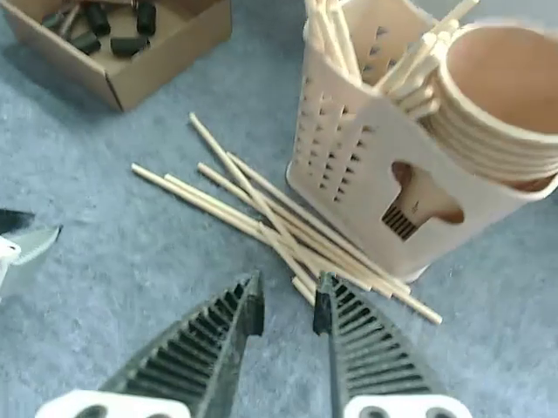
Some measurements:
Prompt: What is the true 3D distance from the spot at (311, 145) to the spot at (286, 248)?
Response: Roughly 3.3 inches.

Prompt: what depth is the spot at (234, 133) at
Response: Approximately 14.2 inches.

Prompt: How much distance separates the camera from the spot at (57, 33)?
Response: I'd estimate 15.0 inches.

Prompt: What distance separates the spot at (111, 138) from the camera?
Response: Roughly 13.6 inches.

